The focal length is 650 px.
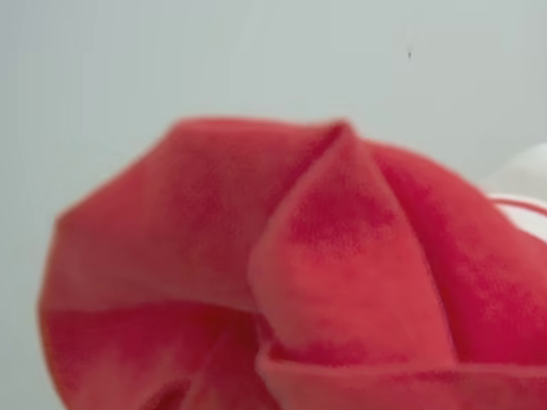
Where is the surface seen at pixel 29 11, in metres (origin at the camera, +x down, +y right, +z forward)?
(-0.126, -0.158, 0.480)

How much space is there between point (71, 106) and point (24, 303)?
0.15 metres

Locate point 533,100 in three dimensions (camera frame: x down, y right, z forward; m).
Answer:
(-0.113, 0.275, 0.673)

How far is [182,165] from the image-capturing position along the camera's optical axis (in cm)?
8.3

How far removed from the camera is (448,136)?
64.3 cm

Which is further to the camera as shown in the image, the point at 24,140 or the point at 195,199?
the point at 24,140

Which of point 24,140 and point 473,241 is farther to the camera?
point 24,140

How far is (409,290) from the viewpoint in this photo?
0.234 ft

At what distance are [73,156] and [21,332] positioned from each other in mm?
146

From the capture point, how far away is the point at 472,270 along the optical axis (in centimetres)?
7.5

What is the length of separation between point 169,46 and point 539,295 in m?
0.48

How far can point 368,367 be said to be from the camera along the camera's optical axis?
0.06 meters

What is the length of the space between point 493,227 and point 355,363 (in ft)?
0.08

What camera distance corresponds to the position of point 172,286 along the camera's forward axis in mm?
94

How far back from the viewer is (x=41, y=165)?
0.51m

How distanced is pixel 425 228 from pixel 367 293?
0.041ft

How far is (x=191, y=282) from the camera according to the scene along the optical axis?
91 millimetres

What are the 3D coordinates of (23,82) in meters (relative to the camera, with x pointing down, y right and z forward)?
(-0.081, -0.167, 0.490)

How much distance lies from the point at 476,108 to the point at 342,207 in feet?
2.01

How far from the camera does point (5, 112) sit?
0.49 meters
